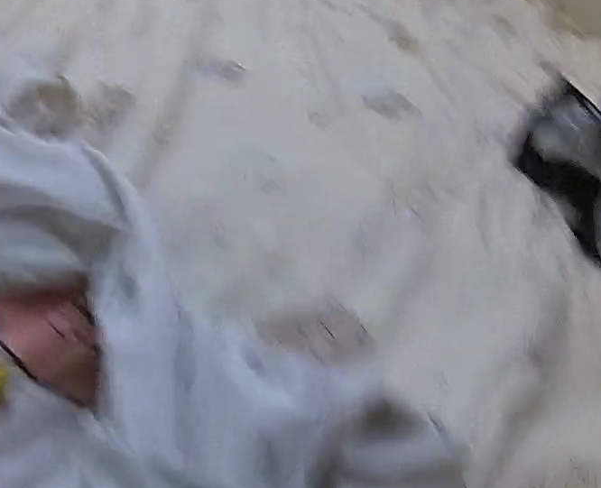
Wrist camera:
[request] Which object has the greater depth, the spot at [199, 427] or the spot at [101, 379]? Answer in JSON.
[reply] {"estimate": "spot at [101, 379]"}
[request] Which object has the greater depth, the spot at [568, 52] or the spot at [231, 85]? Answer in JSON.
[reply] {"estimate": "spot at [568, 52]"}
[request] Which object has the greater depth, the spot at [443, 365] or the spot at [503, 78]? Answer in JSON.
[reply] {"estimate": "spot at [503, 78]"}
